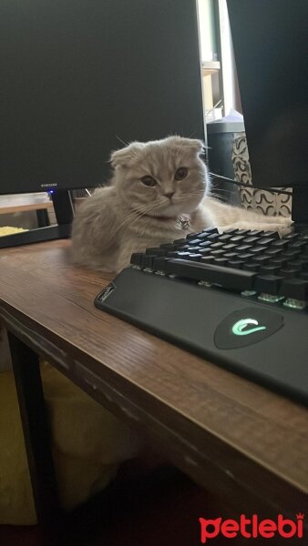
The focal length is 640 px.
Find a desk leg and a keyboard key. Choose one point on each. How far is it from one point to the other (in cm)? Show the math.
Desk leg: pixel (35, 430), depth ≈ 94.4 cm
Keyboard key: pixel (212, 274), depth ≈ 64.3 cm
Gap in the image plane ≈ 32.8 cm
Depth gap = 94.4 − 64.3 = 30.1 cm
Straight-line distance = √(gap in the image plane² + depth gap²) = √(32.8² + 30.1²) = 44.5 cm
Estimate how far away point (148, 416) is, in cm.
52.6
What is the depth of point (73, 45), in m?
1.179
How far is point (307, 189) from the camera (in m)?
0.818
